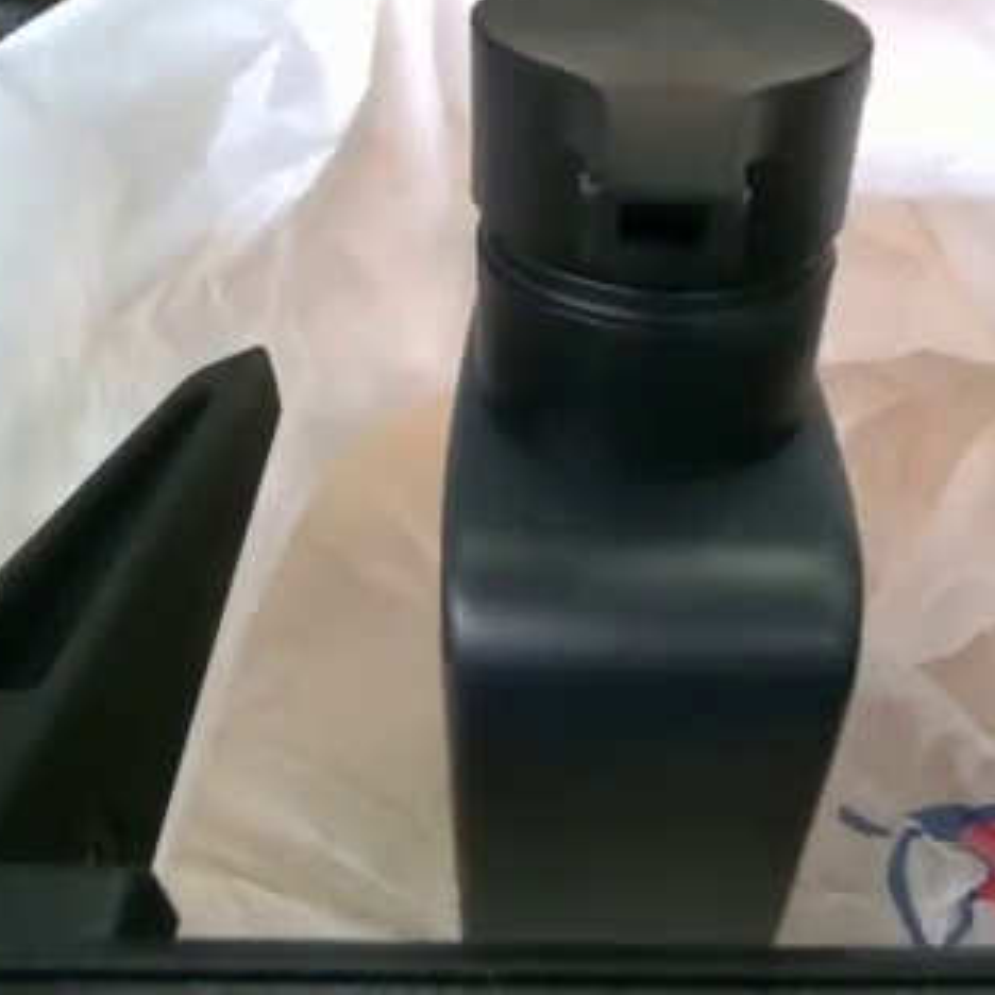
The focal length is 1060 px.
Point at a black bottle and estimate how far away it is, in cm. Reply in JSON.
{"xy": [655, 569], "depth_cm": 9.5}
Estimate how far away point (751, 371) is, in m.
0.097
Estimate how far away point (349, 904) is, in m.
0.164
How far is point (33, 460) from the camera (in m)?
0.128
